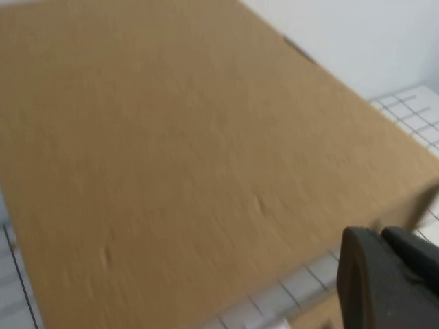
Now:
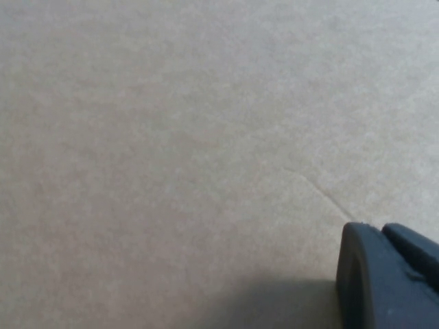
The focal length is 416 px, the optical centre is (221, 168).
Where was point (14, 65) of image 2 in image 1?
[58, 74]
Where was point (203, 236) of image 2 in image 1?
[135, 152]
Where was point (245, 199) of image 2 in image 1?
[160, 140]
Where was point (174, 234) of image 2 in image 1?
[122, 150]
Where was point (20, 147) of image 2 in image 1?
[56, 111]
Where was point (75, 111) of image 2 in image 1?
[85, 97]
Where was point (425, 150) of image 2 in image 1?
[264, 127]
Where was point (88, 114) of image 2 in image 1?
[91, 98]
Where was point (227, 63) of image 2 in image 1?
[171, 79]
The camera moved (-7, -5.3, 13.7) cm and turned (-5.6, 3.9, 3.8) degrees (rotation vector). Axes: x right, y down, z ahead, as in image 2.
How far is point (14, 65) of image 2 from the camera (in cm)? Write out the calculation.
Match in image 1: (58, 74)
Lens distortion: small
Corrected for the turn = (58, 74) rotated by (5.6, -3.9, -3.8) degrees = (12, 39)
Disparity in y = 39 − 65 = -26 px
Pixels from centre = 39 − 168 = -129 px
Depth = (focal length × move down − pixels from centre × move ahead) ÷ disparity = (416 × (-5.3) − (-129) × 13.7) ÷ (-26) = (-2204.8 − (-1767.3)) ÷ (-26) = -437.5 ÷ (-26) = 16.8 cm
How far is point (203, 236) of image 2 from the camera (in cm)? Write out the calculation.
Match in image 1: (135, 152)
Lens distortion: small
Corrected for the turn = (135, 152) rotated by (5.6, -3.9, -3.8) degrees = (102, 117)
Disparity in y = 117 − 236 = -119 px
Pixels from centre = 117 − 168 = -51 px
Depth = (focal length × move down − pixels from centre × move ahead) ÷ disparity = (416 × (-5.3) − (-51) × 13.7) ÷ (-119) = (-2204.8 − (-698.7)) ÷ (-119) = -1506.1 ÷ (-119) = 12.7 cm
